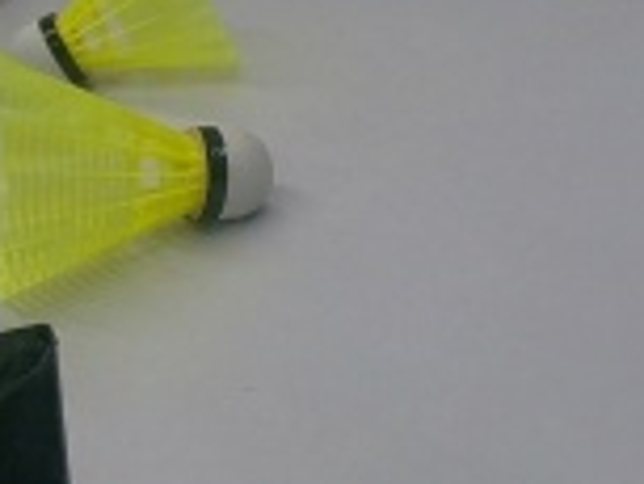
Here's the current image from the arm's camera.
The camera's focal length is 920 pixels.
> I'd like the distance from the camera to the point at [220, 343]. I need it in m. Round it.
0.22 m
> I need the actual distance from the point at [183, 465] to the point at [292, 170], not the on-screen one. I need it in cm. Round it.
12 cm
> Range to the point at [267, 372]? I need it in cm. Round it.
21 cm
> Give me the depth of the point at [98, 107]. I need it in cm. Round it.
24 cm
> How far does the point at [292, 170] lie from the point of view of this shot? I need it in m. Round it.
0.29 m
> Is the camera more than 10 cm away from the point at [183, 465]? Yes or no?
yes
